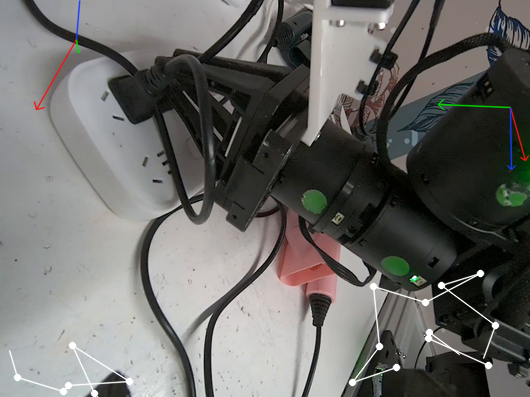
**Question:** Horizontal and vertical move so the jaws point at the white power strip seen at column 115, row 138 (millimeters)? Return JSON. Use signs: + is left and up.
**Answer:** {"left_mm": 88, "up_mm": 39}

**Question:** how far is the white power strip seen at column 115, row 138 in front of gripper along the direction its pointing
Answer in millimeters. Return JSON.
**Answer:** {"answer_mm": 119}

